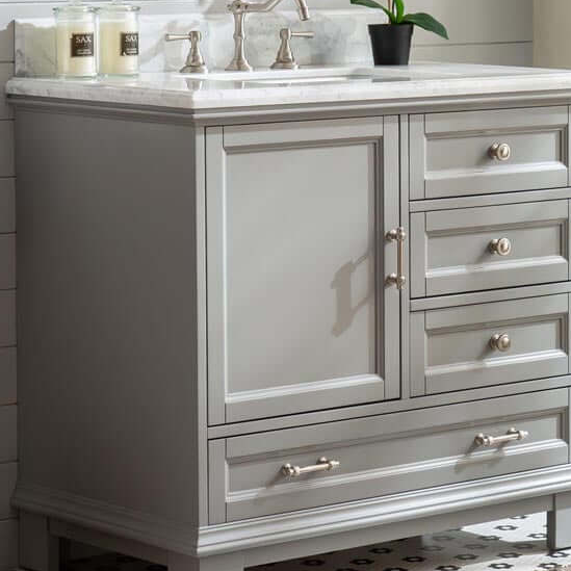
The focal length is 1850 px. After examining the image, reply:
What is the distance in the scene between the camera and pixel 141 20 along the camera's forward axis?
3506 mm

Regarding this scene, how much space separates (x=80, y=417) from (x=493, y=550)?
84 cm

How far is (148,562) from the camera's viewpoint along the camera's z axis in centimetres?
349

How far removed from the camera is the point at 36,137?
335cm

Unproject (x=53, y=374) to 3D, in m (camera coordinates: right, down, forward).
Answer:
(-0.42, 0.16, 3.38)

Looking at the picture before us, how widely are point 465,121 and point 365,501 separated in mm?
696

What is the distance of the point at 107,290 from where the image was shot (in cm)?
321

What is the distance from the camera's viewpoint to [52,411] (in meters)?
3.39

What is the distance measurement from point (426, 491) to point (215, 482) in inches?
17.9

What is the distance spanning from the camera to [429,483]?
3.33 meters

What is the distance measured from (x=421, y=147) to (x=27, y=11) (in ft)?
2.55

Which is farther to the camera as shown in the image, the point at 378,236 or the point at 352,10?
the point at 352,10

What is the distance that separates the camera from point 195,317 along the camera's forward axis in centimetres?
302

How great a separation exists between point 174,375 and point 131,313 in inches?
6.0

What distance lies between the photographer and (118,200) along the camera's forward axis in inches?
125

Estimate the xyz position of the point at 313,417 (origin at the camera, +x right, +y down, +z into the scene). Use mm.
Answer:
(48, 226, 3174)

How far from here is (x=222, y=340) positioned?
306cm

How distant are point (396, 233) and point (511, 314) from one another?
308 millimetres

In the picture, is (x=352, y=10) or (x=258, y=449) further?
(x=352, y=10)

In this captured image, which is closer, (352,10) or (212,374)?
(212,374)

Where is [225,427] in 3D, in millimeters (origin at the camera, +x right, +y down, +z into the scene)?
(-99, 235, 3072)
